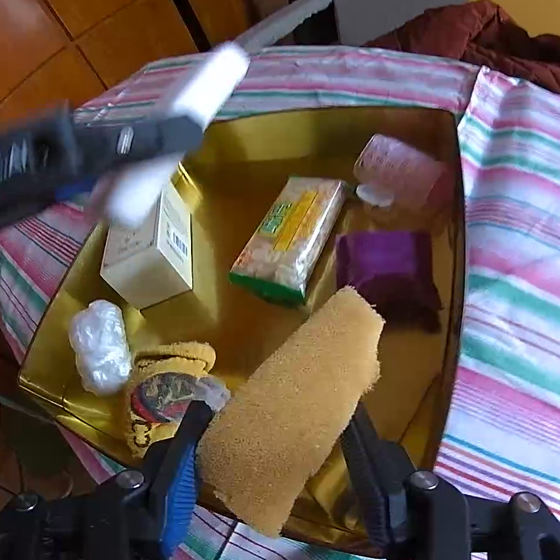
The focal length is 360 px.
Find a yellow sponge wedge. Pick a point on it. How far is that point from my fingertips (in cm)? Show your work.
Where the fingertips would meet: at (277, 413), depth ~ 12.9 cm
Yellow sponge wedge: at (274, 435), depth ~ 9.7 cm
Ahead = object depth - fingertip depth = 9.7 - 12.9 = -3.2 cm
Right of the fingertips ~ -0.1 cm
Down from the fingertips ~ -0.3 cm
Straight-line distance = sqrt(ahead**2 + right**2 + down**2) = sqrt((-3.2)**2 + (-0.1)**2 + (-0.3)**2) = 3.2 cm
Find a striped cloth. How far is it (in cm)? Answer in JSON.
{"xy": [556, 440], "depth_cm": 14.5}
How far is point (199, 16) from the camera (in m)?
0.903
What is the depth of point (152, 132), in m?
0.113
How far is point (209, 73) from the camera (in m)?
0.131
